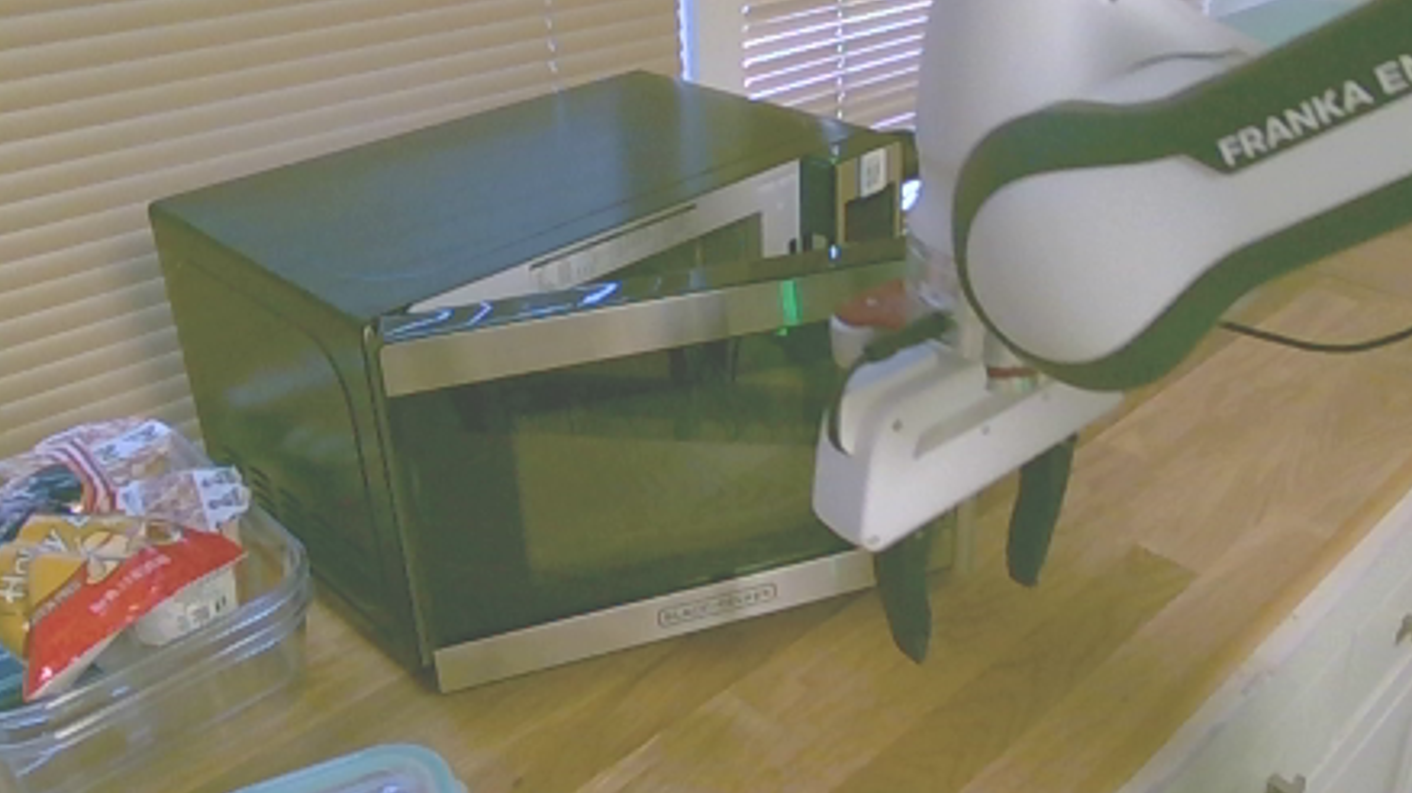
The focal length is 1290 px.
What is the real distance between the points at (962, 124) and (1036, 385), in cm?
15.3
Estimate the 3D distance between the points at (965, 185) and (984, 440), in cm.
19.1
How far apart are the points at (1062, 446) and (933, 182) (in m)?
0.187
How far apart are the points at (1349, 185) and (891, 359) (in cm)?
22.9
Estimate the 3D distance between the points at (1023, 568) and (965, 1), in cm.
32.7
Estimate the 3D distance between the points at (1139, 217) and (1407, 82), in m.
0.084
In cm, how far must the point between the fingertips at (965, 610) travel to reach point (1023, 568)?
4.2
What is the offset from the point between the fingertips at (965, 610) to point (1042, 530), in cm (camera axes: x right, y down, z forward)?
4.1, -4.2, 0.2
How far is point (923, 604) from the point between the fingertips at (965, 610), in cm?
6.0
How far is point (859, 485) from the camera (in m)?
0.548
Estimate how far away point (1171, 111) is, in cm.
38.8
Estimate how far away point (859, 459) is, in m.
0.545
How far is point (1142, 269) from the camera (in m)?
0.400
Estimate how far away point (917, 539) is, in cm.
60.0
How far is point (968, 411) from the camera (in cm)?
58.4
